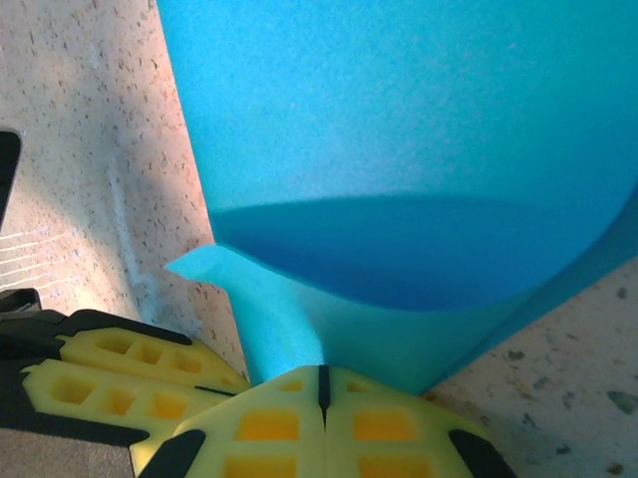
Input: Estimate the distance from the camera to the point at column 269, row 44. (in centimeters)
Output: Roughly 7.8 centimeters.
Input: What's the distance from my viewpoint to the sheet at column 399, row 139 (centimeters)?
Output: Roughly 6.5 centimeters.
